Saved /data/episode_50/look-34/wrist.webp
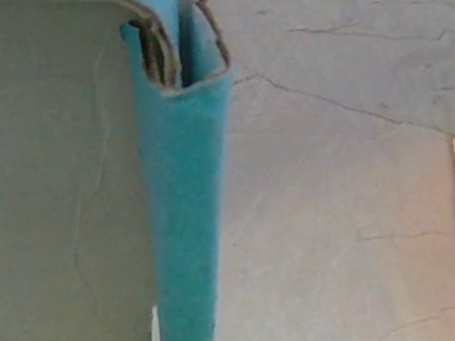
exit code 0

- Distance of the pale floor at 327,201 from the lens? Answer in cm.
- The pale floor at 327,201 appears at a camera distance of 18.3 centimetres.
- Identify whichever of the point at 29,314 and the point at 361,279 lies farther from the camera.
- Between the point at 29,314 and the point at 361,279, the one lying at greater depth is the point at 361,279.
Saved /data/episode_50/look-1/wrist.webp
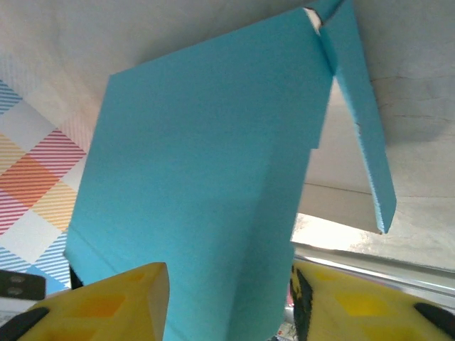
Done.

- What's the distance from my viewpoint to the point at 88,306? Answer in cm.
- The photo places the point at 88,306 at a depth of 7.1 centimetres.
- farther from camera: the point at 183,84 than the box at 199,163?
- Yep
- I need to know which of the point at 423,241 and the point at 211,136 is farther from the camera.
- Checking the point at 423,241 against the point at 211,136, the farther from the camera turns out to be the point at 423,241.
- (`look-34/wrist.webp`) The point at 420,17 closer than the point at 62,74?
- Nope
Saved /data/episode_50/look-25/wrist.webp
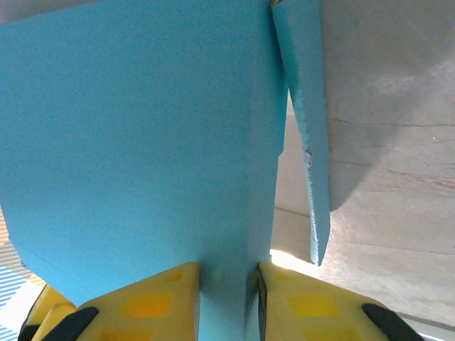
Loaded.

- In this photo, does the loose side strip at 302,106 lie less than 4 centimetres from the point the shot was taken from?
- Nope
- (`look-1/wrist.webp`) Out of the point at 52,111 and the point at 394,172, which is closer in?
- Between the point at 52,111 and the point at 394,172, the one that comes first in depth is the point at 394,172.
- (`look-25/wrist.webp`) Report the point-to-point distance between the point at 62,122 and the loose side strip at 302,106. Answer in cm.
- The estimated distance from the loose side strip at 302,106 to the point at 62,122 is 9.8 centimetres.
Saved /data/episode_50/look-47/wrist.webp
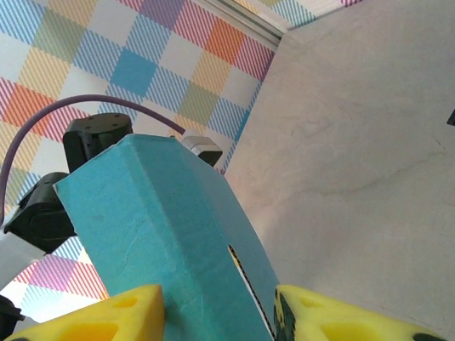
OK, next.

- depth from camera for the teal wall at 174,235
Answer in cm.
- The teal wall at 174,235 has a depth from the camera of 9.8 centimetres.
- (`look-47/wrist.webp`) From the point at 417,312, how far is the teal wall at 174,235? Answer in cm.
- Between the point at 417,312 and the teal wall at 174,235, the distance is 33.4 centimetres.
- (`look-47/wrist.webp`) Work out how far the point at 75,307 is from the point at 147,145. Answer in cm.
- distance from the point at 75,307 to the point at 147,145 is roughly 86.0 centimetres
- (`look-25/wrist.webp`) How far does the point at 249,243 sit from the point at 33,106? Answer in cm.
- From the point at 33,106 to the point at 249,243 it is 11.5 centimetres.
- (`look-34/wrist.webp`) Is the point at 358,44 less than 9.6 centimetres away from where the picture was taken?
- Nope
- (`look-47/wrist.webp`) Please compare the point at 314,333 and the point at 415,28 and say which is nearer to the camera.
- The point at 314,333 and the point at 415,28 differ in depth, and the closer of them is the point at 314,333.
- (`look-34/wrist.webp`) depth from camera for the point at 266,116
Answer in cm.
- Along the camera's viewing axis, the point at 266,116 is 17.7 centimetres out.
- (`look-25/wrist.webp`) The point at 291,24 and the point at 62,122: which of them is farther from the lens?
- Comparing the point at 291,24 with the point at 62,122, the object at greater depth is the point at 62,122.
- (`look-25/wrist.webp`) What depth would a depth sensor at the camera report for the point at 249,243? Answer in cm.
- The point at 249,243 is at a depth of 8.5 centimetres.
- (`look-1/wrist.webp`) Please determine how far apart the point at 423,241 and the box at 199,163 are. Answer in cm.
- The direct distance between the point at 423,241 and the box at 199,163 works out to 20.0 centimetres.
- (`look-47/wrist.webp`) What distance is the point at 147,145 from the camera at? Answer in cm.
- Looking through the camera, the point at 147,145 is about 11.1 centimetres away.
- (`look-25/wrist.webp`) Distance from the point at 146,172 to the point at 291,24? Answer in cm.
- The point at 146,172 lies at a distance from the point at 291,24 of about 6.5 centimetres.
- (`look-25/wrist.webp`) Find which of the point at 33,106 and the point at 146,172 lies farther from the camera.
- Of the point at 33,106 and the point at 146,172, the camera is farther from the point at 33,106.
